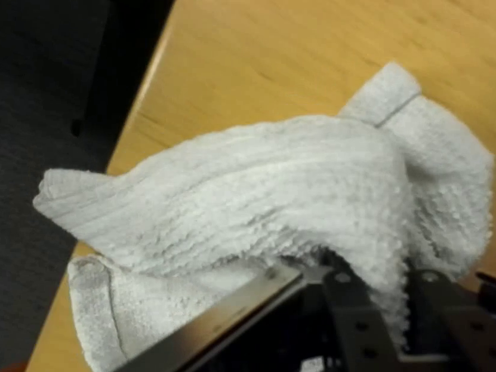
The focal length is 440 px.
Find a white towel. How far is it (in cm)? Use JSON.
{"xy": [361, 183], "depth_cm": 14.0}
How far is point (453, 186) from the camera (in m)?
0.158
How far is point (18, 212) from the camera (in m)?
0.966
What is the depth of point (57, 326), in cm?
20.1
